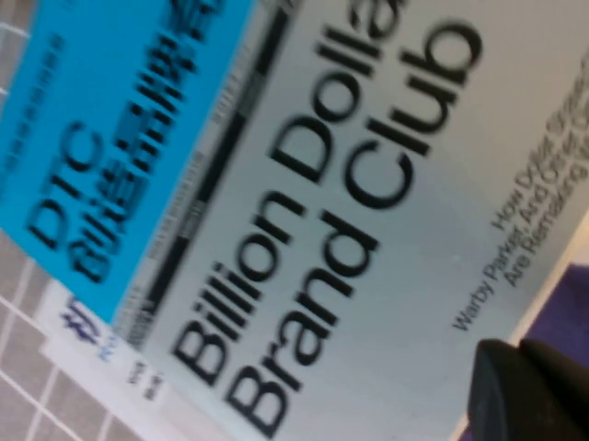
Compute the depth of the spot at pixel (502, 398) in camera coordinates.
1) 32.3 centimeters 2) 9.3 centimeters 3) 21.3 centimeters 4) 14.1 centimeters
2
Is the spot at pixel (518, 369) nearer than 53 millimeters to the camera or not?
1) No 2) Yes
1
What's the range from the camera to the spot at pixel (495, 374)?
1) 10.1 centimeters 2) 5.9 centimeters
1
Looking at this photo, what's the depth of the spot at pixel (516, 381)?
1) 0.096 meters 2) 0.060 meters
1
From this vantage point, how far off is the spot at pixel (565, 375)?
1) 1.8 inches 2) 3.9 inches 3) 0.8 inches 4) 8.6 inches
2
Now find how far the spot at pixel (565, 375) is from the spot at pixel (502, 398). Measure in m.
0.014 meters
